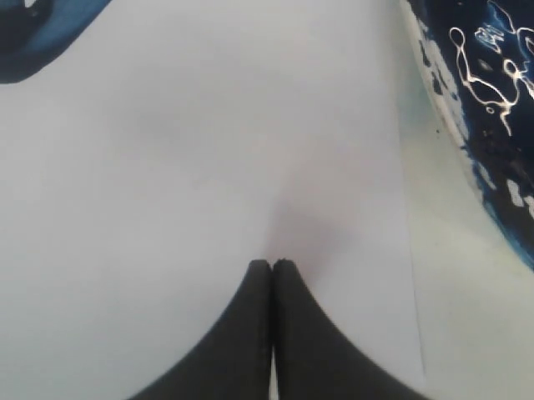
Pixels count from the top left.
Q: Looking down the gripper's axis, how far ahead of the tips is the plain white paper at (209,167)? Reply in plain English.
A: Roughly 0.029 meters ahead of the tips.
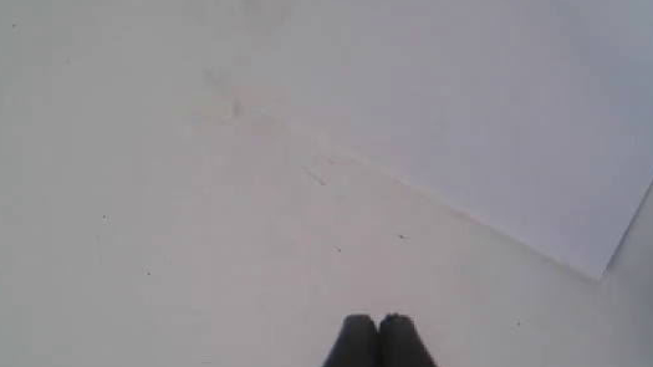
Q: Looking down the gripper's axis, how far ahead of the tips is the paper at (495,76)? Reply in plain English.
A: Roughly 0.206 meters ahead of the tips.
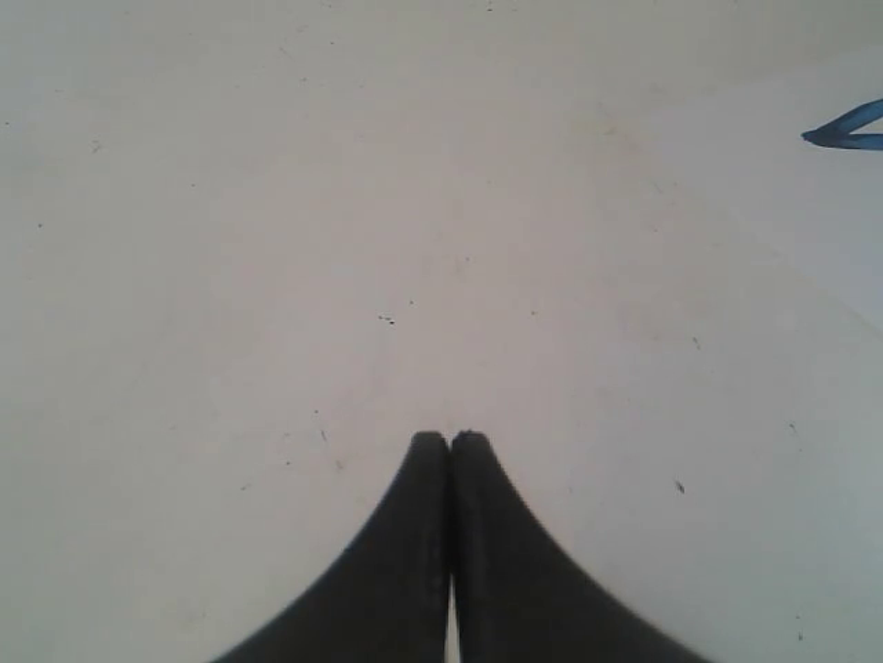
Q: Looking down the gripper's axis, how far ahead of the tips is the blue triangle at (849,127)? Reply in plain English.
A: Roughly 0.342 meters ahead of the tips.
